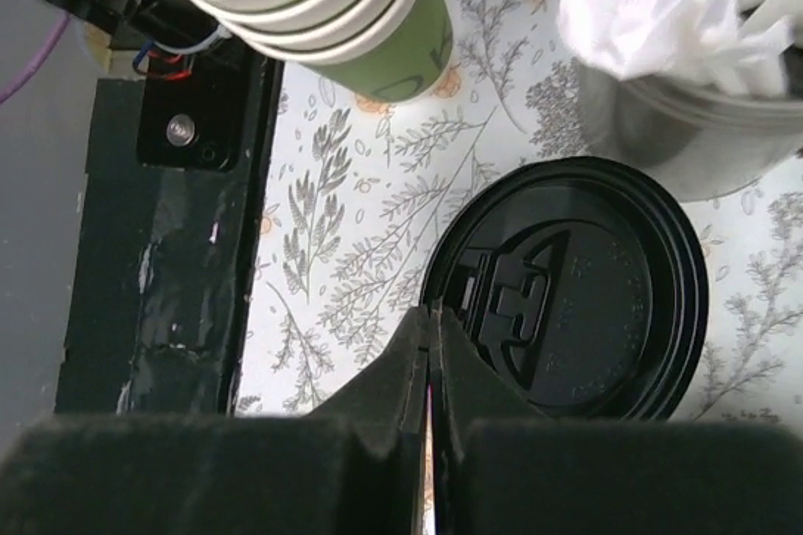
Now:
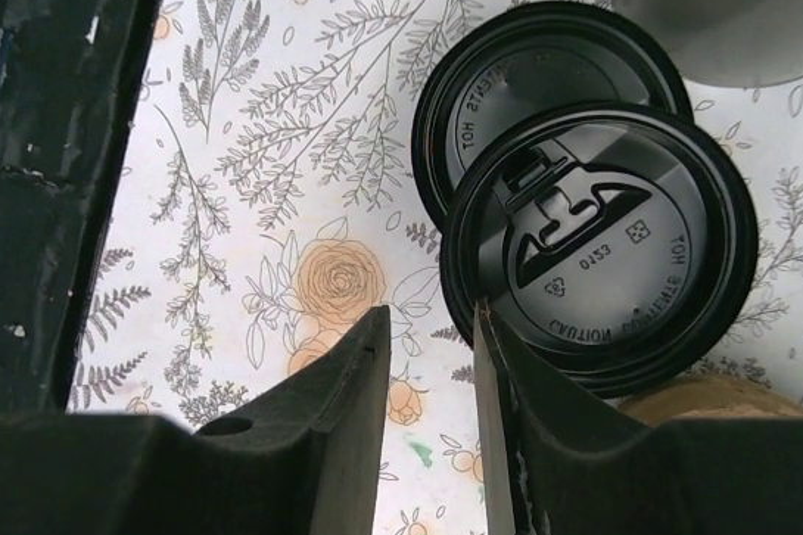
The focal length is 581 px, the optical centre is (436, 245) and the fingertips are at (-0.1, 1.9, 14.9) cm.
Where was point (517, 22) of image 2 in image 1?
[520, 180]
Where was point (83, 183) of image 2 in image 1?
[216, 348]
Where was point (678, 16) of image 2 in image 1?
[641, 163]
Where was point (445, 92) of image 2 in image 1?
[471, 238]
